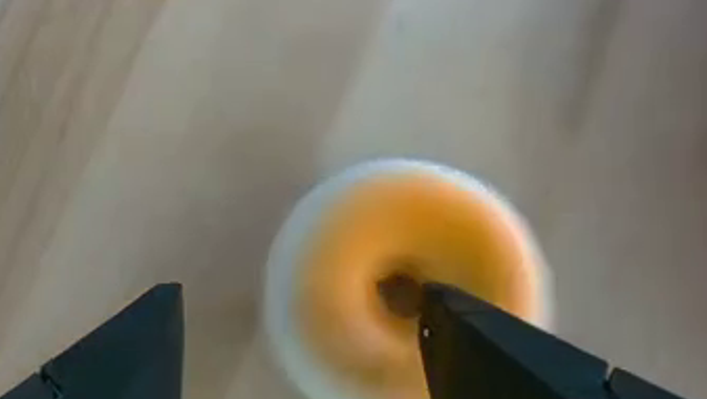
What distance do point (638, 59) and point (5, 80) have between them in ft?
0.425

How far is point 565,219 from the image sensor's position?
14.1 centimetres

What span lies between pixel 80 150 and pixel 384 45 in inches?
2.57

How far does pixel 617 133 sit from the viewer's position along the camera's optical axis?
14.6 cm

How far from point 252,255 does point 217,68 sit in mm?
39

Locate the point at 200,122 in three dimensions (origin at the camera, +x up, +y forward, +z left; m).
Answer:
(0.015, 0.134, 0.031)

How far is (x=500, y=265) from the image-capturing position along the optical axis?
0.119 meters

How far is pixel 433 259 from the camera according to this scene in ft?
0.393

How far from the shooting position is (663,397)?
0.243ft

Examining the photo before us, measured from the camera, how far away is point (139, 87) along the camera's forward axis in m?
0.134

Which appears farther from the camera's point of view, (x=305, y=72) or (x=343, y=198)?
(x=305, y=72)

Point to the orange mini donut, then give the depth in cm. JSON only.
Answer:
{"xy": [403, 307], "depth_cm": 12.0}

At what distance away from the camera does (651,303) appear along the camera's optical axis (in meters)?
0.140

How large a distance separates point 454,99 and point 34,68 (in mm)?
85

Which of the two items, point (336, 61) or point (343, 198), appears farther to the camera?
point (336, 61)

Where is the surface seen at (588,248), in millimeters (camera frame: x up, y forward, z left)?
(-10, 141, -45)

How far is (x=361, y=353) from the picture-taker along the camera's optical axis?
0.376ft
